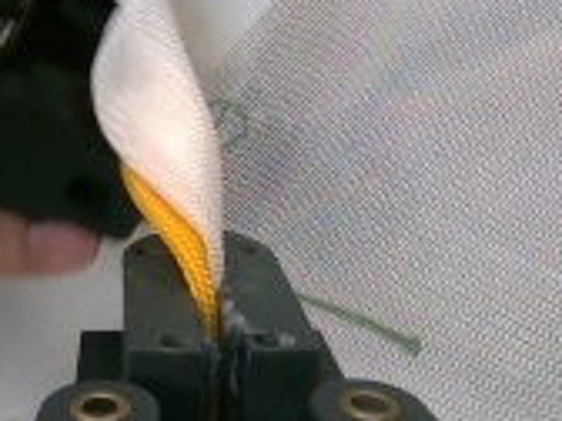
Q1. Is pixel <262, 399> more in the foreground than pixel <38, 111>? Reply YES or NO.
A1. YES

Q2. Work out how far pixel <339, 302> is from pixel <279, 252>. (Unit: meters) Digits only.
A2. 0.028

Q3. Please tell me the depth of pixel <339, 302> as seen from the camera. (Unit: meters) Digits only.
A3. 0.227

